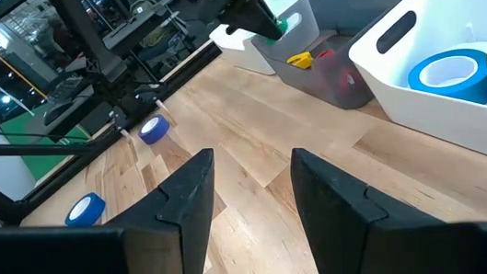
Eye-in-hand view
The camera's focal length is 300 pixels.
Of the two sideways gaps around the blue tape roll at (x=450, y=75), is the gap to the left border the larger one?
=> Yes.
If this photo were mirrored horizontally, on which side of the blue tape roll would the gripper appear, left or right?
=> Right.
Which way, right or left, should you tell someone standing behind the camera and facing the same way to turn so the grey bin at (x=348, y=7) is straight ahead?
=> Right.
